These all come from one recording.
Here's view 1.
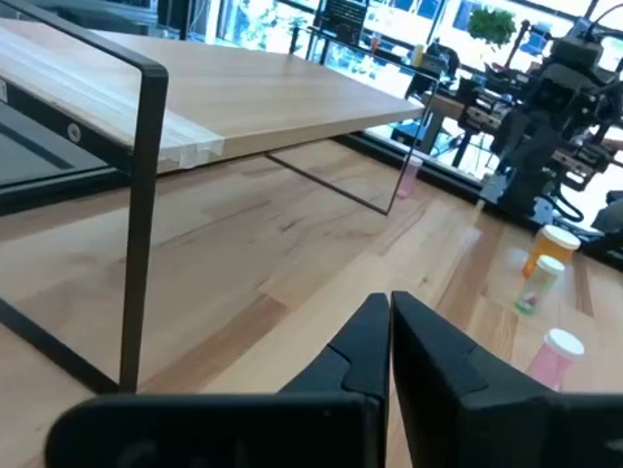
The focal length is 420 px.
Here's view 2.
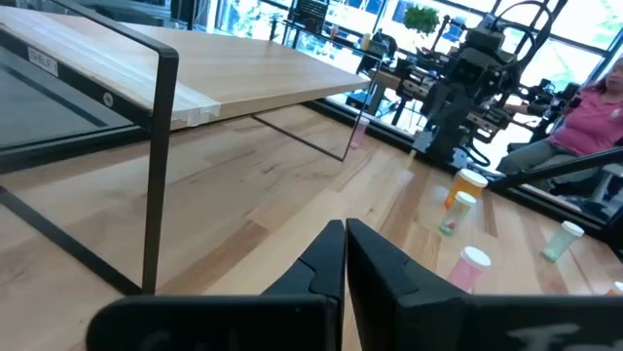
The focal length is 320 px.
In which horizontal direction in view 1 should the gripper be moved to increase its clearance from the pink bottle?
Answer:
Left.
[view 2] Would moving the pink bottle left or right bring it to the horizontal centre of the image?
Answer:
Left.
